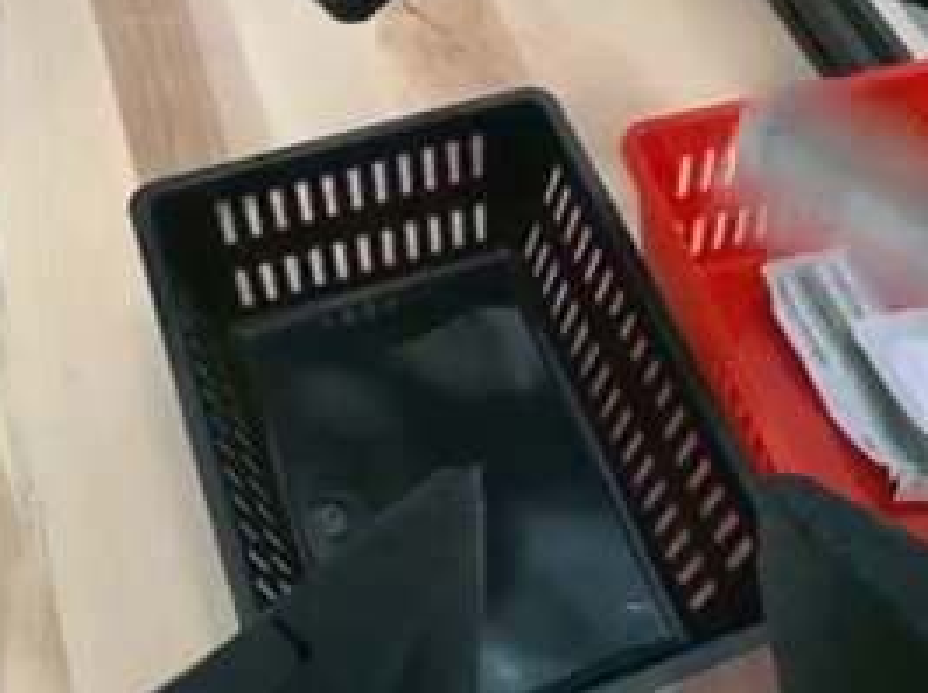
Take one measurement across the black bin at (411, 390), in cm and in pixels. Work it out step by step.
True span ≈ 11.2 cm
Edges: (204, 495), (688, 368)
Span in pixels = √((688 - 204)² + (495 - 368)²) = 500 px
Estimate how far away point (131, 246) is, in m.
0.335
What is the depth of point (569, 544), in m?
0.293
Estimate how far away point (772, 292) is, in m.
0.329
